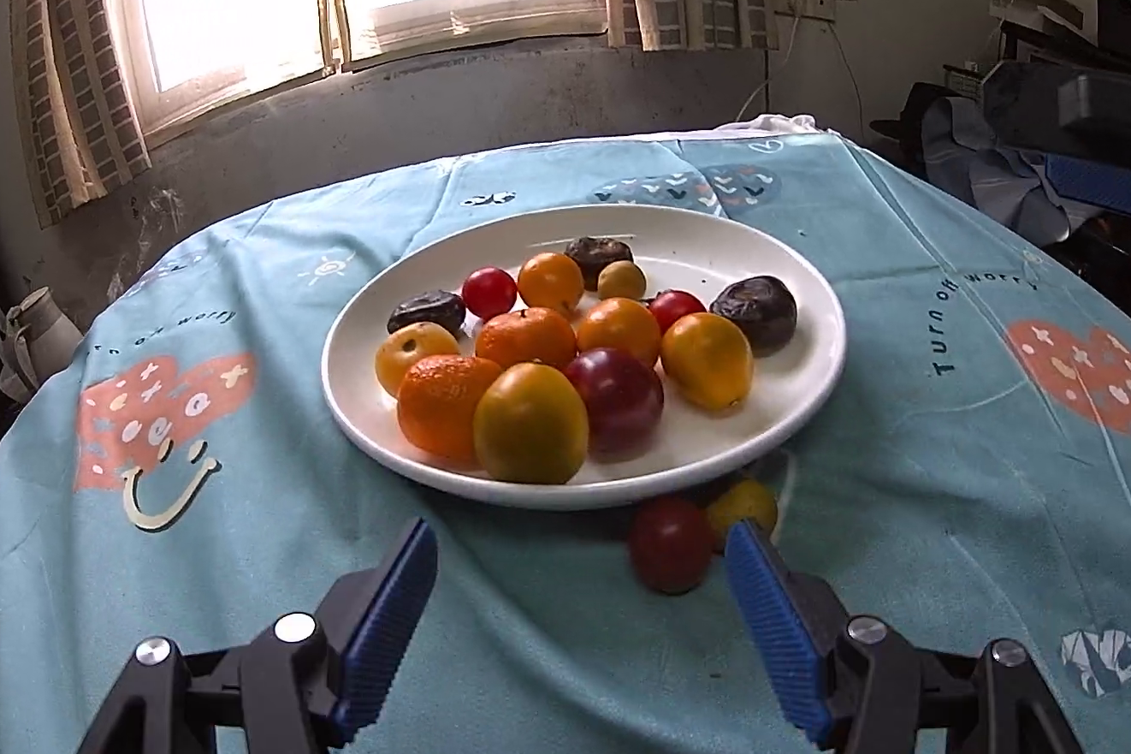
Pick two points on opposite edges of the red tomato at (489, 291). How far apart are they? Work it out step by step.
Actual span ≈ 3.0 cm
Edges: (464, 302), (514, 282)
Apparent span = √((514 - 464)² + (302 - 282)²) = 54 px
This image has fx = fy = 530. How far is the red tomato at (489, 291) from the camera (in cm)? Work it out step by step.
Depth = focal length × actual span / apparent span = 530 × 3.0 / 54 = 29.4 cm
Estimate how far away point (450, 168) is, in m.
0.552
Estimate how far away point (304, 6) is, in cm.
71.2
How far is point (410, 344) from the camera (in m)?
0.221
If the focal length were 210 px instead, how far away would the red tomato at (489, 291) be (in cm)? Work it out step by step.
Depth = focal length × actual span / apparent span = 210 × 3.0 / 54 = 11.7 cm
